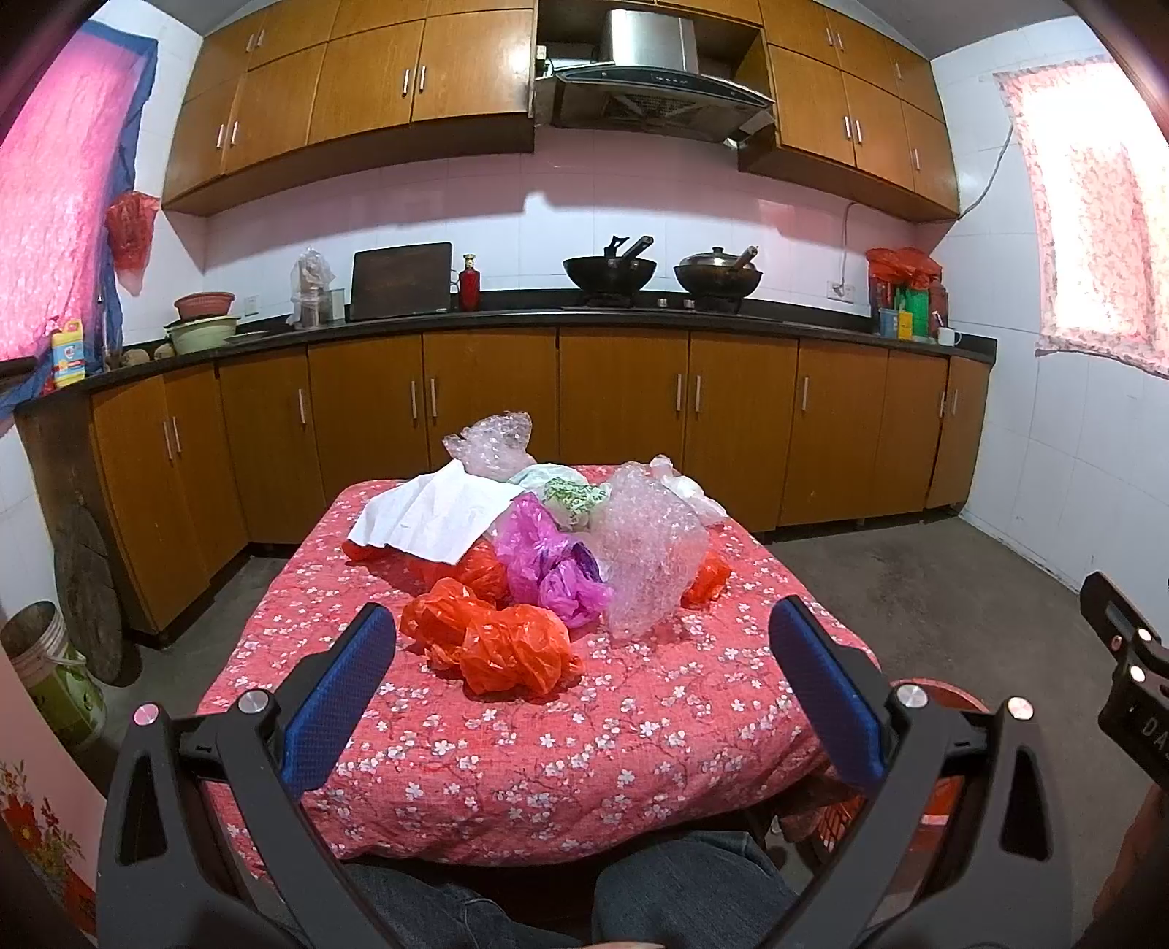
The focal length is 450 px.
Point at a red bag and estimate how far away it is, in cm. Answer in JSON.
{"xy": [712, 574], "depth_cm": 37.9}
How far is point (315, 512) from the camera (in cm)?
127.5
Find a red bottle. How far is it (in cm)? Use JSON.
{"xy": [468, 278], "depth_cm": 154.0}
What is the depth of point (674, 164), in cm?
153.6
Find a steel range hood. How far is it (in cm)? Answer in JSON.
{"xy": [603, 90], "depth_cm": 110.9}
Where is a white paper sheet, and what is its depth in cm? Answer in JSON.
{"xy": [440, 512], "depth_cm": 40.0}
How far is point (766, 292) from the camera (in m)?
1.74
